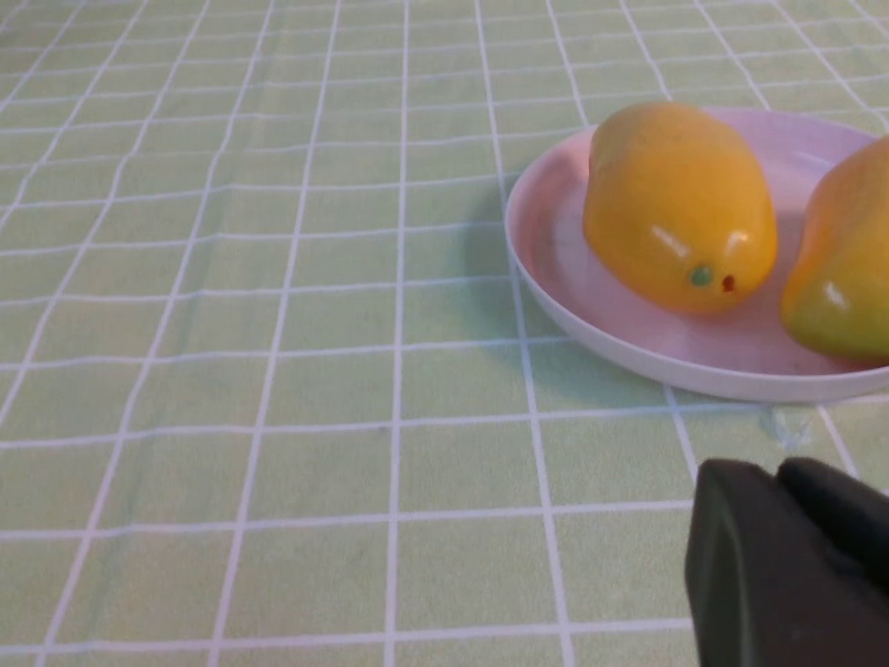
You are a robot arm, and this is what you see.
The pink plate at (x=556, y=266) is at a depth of 36 cm.
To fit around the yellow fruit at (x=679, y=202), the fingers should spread 7 cm.
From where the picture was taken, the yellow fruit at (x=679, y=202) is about 29 cm away.
